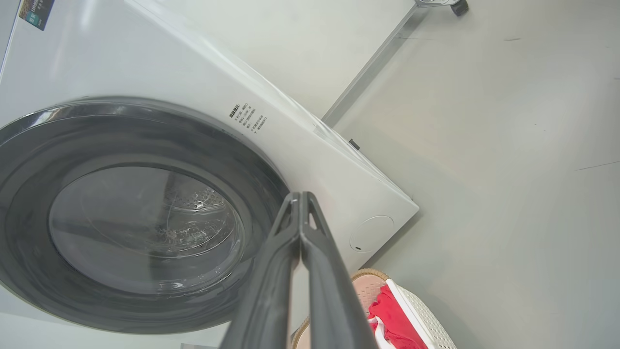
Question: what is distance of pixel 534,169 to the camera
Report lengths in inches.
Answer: about 14.2in

